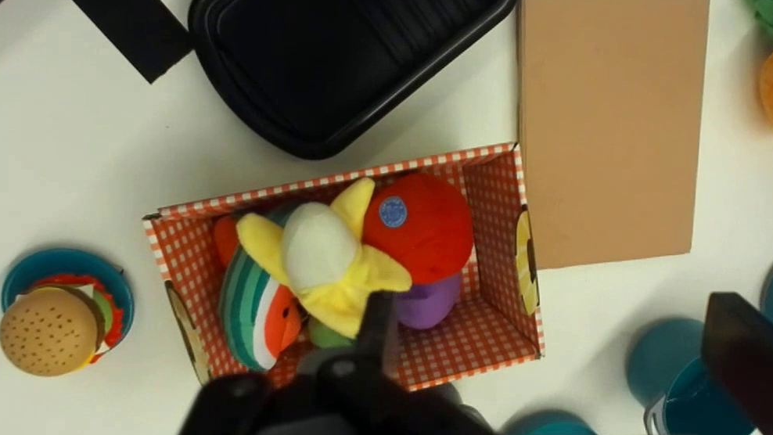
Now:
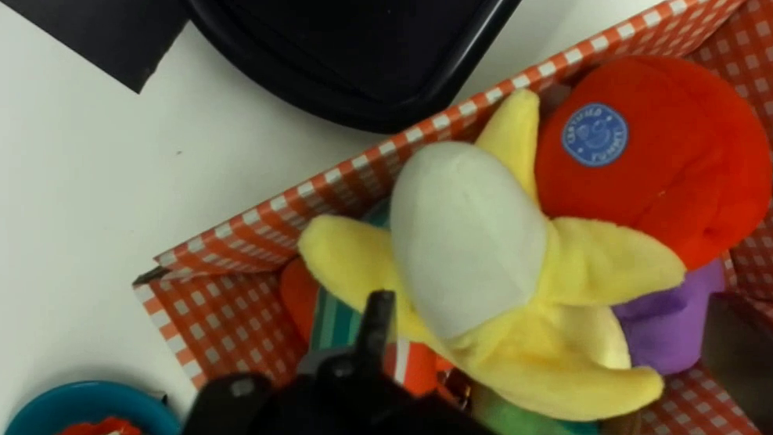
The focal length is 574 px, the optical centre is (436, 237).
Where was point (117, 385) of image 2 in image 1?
[93, 257]
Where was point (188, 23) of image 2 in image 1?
[192, 52]
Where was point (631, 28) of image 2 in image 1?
[430, 161]
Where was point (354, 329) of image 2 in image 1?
[253, 272]
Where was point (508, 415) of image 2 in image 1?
[325, 331]
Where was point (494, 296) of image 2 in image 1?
[321, 276]
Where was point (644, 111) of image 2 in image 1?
[416, 209]
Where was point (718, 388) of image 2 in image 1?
[440, 341]
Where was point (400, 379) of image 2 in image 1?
[271, 299]
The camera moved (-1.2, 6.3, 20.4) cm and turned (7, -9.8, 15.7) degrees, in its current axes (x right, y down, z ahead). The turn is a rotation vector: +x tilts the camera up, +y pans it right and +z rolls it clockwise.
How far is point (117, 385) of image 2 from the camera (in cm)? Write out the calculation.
Same point in image 1: (93, 257)
Lens distortion: small
With the camera's turn undone = (93, 257) rotated by (-7, 9.8, -15.7) degrees = (234, 397)
Parallax in x = 234 - 117 = 117 px
Pixels from centre = 234 - 436 = -202 px
Depth = (focal length * move right - pixels from centre * move ahead) / parallax = (574 * (-1.2) - (-202) * 20.4) / 117 = (-688.8 - (-4120.8)) / 117 = 3432 / 117 = 29.3 cm
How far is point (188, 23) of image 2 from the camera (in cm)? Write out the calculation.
Same point in image 1: (192, 52)
Lens distortion: small
With the camera's turn undone = (192, 52) rotated by (-7, 9.8, -15.7) degrees = (277, 188)
Parallax in y = 188 - 23 = 165 px
Pixels from centre = 188 - 237 = -49 px
Depth = (focal length * move down - pixels from centre * move ahead) / parallax = (574 * 6.3 - (-49) * 20.4) / 165 = (3616.2 - (-999.6)) / 165 = 4615.8 / 165 = 28.0 cm
